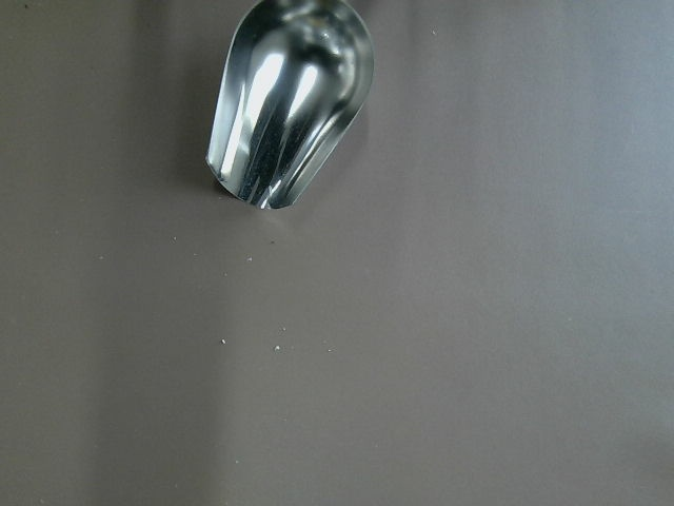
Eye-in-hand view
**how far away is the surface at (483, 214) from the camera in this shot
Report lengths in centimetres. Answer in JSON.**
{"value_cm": 37}

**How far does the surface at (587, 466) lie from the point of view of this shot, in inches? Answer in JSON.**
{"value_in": 15}

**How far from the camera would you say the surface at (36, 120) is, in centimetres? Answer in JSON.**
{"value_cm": 35}

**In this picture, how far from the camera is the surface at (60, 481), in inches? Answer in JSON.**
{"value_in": 14}

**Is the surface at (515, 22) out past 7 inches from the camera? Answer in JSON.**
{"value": true}

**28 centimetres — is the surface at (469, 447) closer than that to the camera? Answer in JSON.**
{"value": false}

